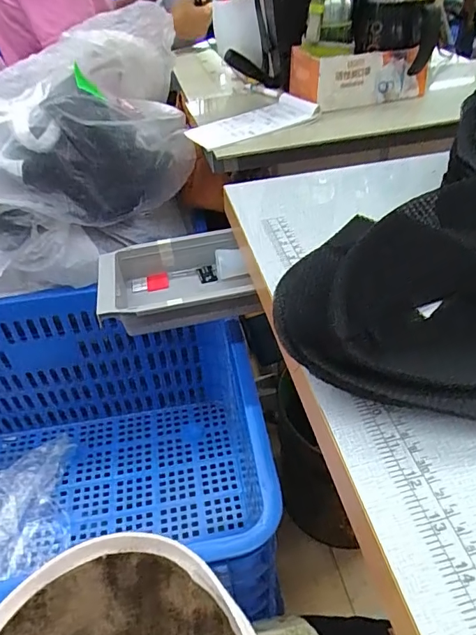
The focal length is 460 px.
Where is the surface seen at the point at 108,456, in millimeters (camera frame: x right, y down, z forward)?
(-223, 240, 788)

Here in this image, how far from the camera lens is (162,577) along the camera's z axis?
0.225 m

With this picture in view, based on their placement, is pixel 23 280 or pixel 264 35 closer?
pixel 23 280

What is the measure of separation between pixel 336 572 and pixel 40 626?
0.834 metres

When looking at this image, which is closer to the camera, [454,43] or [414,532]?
[414,532]

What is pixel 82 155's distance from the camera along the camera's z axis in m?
0.595

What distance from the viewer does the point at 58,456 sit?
732 mm

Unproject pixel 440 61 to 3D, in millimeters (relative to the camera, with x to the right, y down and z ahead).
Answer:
(414, -524, 936)

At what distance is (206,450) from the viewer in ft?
2.572

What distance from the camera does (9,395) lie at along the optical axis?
75.3 centimetres

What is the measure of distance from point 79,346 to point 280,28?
620 millimetres

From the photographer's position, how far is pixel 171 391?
2.687 ft

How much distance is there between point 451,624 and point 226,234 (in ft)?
1.441

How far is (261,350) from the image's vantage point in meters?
0.970

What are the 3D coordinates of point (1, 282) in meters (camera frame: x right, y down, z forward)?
(-0.325, -0.047, 0.628)

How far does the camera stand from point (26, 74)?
65.7 centimetres

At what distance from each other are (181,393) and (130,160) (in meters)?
0.404

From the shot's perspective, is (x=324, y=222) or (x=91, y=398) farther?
(x=91, y=398)

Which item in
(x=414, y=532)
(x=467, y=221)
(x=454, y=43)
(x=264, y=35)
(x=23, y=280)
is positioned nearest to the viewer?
(x=414, y=532)

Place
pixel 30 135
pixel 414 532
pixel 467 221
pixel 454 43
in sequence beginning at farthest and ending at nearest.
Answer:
pixel 454 43
pixel 30 135
pixel 467 221
pixel 414 532

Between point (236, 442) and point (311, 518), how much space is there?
9.32 inches

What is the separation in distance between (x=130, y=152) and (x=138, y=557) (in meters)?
0.541

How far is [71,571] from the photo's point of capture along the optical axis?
0.238 meters
